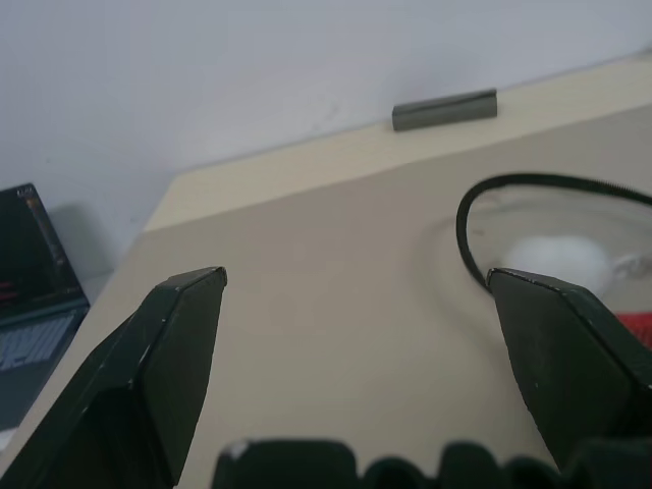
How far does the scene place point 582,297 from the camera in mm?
73

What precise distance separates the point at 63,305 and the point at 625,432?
781mm

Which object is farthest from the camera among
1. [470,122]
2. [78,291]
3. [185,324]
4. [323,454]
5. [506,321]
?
[78,291]

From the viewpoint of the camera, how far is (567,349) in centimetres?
7.1

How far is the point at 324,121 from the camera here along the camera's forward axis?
672 mm

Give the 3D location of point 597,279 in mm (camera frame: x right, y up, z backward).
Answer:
(164, -20, -237)

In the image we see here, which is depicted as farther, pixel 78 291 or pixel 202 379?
pixel 78 291

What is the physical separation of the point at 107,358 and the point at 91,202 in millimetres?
746

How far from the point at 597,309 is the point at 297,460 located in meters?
0.06

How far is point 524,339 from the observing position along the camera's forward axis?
3.38 inches

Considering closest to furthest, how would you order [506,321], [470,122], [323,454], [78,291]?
[323,454] → [506,321] → [470,122] → [78,291]

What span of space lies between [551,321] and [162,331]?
71mm

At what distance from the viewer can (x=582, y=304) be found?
0.07m

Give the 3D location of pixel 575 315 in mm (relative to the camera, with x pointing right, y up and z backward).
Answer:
(44, -12, -70)

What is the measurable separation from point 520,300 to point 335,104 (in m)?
0.62

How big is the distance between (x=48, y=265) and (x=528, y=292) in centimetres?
77.9

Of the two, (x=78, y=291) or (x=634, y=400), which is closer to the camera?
(x=634, y=400)

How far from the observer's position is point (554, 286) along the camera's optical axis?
0.08 m

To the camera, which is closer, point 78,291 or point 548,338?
point 548,338

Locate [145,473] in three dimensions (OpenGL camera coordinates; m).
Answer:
(-0.028, -0.036, -0.063)

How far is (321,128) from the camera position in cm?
67.1

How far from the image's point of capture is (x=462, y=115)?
1.806 feet

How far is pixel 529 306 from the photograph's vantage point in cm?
8.4
